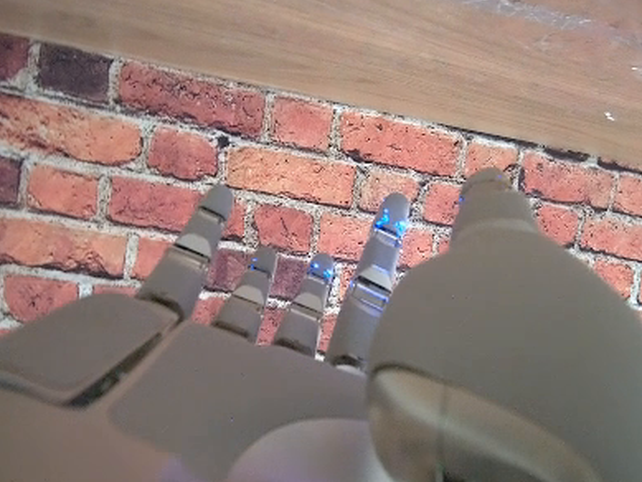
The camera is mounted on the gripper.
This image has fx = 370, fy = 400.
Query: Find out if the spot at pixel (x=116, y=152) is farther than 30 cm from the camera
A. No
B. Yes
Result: B. Yes
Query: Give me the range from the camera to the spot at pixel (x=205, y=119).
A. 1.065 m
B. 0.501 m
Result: B. 0.501 m
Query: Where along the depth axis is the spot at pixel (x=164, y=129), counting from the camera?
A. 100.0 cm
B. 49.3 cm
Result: B. 49.3 cm
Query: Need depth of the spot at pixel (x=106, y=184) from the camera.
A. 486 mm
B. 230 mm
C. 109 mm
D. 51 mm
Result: A. 486 mm
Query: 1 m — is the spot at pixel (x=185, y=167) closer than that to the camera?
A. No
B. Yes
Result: B. Yes
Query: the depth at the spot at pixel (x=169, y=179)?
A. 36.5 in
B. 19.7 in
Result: B. 19.7 in
